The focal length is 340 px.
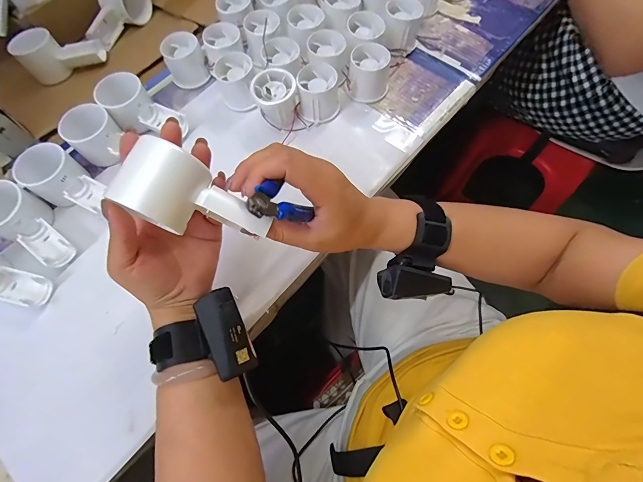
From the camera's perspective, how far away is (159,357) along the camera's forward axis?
0.29 m

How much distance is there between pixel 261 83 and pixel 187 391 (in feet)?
1.19

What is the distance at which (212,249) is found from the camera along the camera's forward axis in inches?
12.51

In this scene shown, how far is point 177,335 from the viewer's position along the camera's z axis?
0.29 m

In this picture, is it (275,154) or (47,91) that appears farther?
(47,91)

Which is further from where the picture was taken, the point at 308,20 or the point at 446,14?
the point at 446,14

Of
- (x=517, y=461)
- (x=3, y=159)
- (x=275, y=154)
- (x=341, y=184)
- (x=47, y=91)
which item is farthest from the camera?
(x=47, y=91)

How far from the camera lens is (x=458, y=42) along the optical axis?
51.2 centimetres

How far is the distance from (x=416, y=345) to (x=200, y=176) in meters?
0.36

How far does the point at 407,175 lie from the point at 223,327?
95.7 cm

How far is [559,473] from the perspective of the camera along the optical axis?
17.6cm

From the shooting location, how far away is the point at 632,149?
0.71m

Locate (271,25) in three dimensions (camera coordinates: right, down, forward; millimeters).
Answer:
(-71, -304, 483)

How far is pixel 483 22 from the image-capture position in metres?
0.53

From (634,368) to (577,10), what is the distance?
1.815 feet

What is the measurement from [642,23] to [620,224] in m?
1.09

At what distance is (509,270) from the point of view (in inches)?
13.37

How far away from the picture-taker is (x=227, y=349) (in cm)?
27.3

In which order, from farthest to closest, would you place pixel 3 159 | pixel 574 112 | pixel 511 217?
pixel 574 112 > pixel 3 159 > pixel 511 217

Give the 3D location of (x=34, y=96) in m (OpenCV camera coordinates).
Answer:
(-0.430, -0.216, 0.503)

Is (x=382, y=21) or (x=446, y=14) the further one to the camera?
(x=446, y=14)

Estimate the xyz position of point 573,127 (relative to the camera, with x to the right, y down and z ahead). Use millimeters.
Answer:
(498, -224, 693)

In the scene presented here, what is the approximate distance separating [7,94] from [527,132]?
999mm
